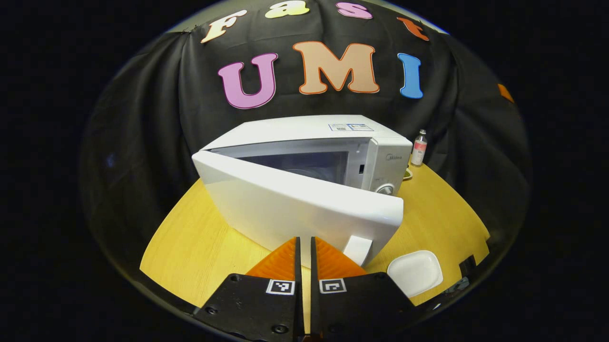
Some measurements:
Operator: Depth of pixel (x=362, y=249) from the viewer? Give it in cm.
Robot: 11.1
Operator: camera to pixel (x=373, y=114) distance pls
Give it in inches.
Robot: 22.5
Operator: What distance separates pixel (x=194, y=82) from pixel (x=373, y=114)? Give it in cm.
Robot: 91.9
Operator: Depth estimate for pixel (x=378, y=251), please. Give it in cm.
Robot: 12.4
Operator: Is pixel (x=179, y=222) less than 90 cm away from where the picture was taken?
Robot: yes
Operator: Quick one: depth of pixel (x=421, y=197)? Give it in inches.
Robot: 15.1
